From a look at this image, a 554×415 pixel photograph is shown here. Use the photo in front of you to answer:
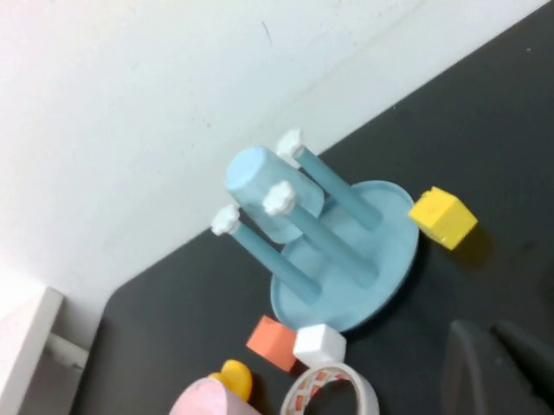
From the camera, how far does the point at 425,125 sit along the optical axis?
496 millimetres

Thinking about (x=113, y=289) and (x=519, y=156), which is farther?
(x=113, y=289)

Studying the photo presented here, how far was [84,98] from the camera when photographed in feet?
1.94

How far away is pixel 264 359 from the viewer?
1.541 ft

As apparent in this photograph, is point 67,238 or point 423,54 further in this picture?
point 67,238

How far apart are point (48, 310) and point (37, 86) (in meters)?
0.38

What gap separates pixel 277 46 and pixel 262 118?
8.8 centimetres

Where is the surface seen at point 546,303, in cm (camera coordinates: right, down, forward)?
(16.8, 5.4, 32.0)

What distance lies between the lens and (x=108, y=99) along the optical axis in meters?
0.59

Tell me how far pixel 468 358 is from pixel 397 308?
30.9cm

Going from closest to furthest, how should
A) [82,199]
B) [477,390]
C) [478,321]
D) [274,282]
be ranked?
[477,390]
[478,321]
[274,282]
[82,199]

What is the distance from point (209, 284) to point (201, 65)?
24.6 cm

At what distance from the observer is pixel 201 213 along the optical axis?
0.70m

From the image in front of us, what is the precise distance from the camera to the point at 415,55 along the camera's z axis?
1.718 ft

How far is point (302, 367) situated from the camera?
0.43m

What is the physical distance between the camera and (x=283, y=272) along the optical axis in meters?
0.44

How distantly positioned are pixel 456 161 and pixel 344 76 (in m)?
0.16

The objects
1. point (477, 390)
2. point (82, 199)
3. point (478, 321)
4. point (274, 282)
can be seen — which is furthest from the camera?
point (82, 199)

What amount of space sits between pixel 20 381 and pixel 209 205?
36.1 centimetres

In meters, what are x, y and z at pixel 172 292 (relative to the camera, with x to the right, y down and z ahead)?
(-0.123, 0.100, 0.664)

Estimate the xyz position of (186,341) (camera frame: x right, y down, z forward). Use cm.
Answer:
(-9.1, 14.1, 57.7)

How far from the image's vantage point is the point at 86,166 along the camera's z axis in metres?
0.66

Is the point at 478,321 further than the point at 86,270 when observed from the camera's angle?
No
